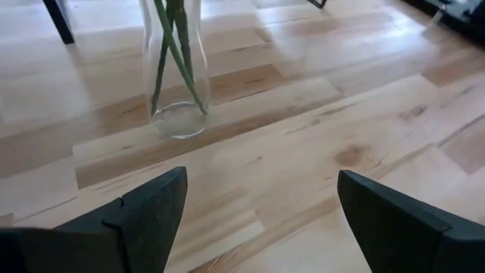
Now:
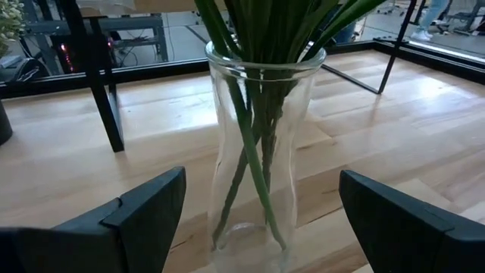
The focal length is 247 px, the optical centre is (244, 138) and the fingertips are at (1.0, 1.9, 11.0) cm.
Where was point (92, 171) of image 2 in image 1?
[45, 58]
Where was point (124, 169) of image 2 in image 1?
[76, 58]
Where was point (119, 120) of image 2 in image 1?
[65, 13]
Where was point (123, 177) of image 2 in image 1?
[76, 65]
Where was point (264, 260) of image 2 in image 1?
[191, 122]
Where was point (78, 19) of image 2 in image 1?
out of view
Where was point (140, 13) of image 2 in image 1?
out of view
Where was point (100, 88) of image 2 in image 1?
out of view
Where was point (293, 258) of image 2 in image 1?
[213, 121]
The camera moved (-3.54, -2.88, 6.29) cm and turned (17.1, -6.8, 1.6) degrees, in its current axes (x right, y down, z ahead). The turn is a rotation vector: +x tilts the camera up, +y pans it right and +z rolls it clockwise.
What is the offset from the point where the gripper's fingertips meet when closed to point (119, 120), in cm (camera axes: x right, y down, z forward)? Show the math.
Match in image 1: (65, 13)
Lens distortion: small, but the point shifts too little to triangulate reliably
Depth by eye ~ 30.3 cm
Right of the camera ~ -15.5 cm
Down from the camera ~ -2.3 cm
From the fingertips = (right, down, depth) - fingertips = (-15.5, -2.3, 30.3) - (1.0, 1.9, 11.0) = (-16.5, -4.2, 19.3) cm
Is that point where the fingertips would close? no
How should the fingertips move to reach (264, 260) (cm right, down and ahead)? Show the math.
Match in image 1: (191, 122)
Lens distortion: small
With the camera's turn undone = (191, 122) rotated by (-17.1, 6.8, -1.6) degrees = (221, 198)
Parallax in y = 198 - 260 = -62 px
Pixels from centre = 198 - 138 = 60 px
Depth = (focal length * move down - pixels from centre * move ahead) / parallax = (247 * (-2.88) - 60 * 6.29) / (-62) = (-711.36 - 377.4) / (-62) = -1088.76 / (-62) = 17.6 cm
Right of the camera = (x - centre x) * depth / focal length = (264 - 244) * 17.6 / 247 = 1.4 cm
Down from the camera = (y - centre y) * depth / focal length = (260 - 138) * 17.6 / 247 = 8.7 cm
From the fingertips = (right, down, depth) - fingertips = (1.4, 8.7, 17.6) - (1.0, 1.9, 11.0) = (0.4, 6.8, 6.6) cm
Is that point where the fingertips would close? no
